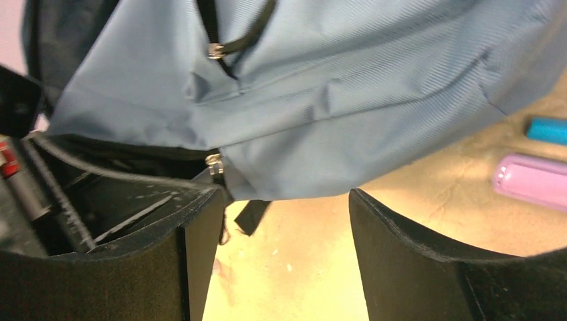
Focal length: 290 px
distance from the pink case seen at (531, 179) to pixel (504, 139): 2.9 centimeters.
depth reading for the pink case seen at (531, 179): 14.4 centimeters.
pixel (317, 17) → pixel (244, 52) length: 5.2 centimeters.
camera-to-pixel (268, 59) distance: 16.1 centimeters.
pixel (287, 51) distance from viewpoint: 15.3 centimeters.
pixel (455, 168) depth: 18.1 centimeters.
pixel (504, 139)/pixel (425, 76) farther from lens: Pixel (504, 139).
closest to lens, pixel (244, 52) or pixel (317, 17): Pixel (317, 17).
